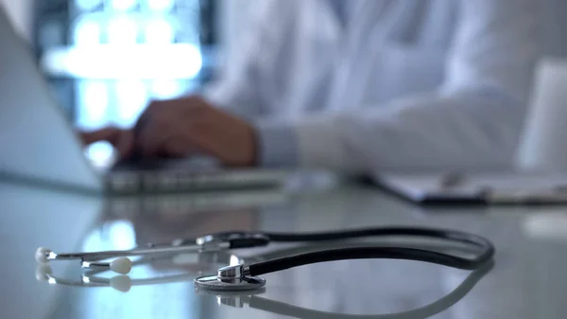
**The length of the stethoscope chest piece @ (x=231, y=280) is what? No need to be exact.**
approximately 44 mm

